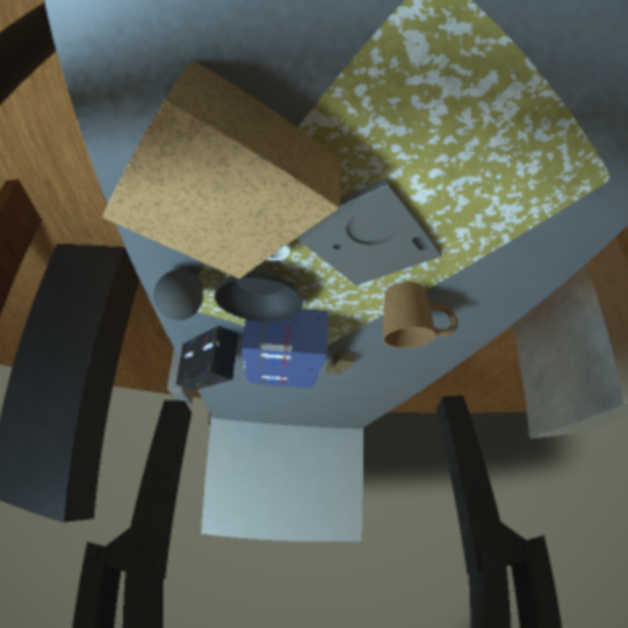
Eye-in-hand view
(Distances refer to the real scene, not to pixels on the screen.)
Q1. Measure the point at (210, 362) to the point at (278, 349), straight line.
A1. 14.7 cm

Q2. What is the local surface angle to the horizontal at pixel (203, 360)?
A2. 90°

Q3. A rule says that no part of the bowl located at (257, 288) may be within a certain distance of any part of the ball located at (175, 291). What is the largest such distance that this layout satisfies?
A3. 1.4 cm

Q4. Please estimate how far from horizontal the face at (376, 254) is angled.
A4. 0°

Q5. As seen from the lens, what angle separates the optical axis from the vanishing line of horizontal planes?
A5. 27°

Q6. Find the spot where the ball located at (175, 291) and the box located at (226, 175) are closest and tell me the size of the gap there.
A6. 10.0 cm

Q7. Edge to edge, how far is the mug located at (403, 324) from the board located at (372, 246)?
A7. 3.7 cm

